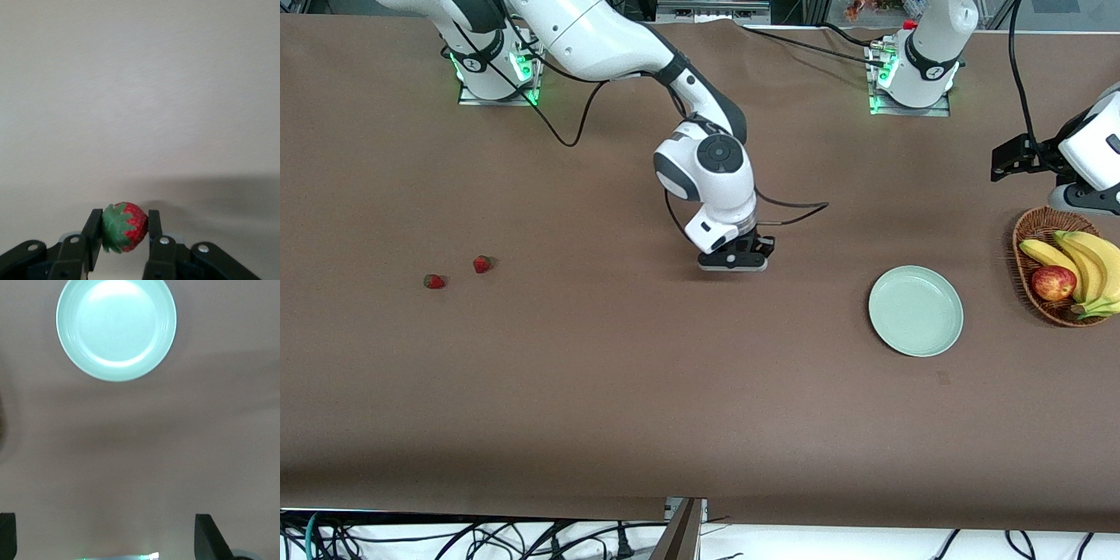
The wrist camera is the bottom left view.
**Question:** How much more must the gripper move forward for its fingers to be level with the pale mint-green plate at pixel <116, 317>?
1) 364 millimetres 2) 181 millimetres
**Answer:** 1

